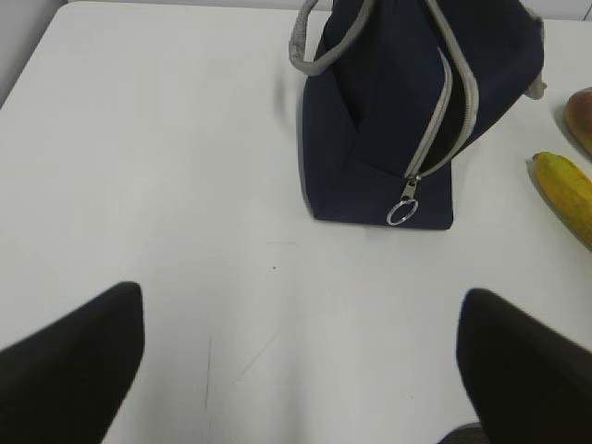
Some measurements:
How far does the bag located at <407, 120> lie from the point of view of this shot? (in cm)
about 32 cm
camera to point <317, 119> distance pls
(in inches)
about 17 in
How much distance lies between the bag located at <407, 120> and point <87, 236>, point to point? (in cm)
about 29 cm
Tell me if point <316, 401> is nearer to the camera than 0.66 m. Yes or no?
yes
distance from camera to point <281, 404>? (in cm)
about 33 cm
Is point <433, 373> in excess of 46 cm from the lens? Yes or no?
no
